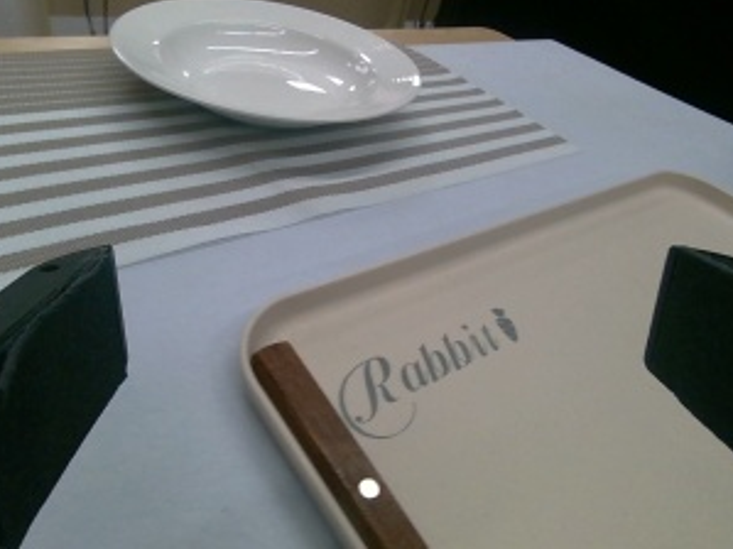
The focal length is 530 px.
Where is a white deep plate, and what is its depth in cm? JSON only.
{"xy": [268, 62], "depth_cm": 41.8}
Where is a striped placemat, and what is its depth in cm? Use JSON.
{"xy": [23, 158], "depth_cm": 27.8}
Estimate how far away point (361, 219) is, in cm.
29.5
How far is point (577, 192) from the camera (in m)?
0.370
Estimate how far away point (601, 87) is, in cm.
56.4
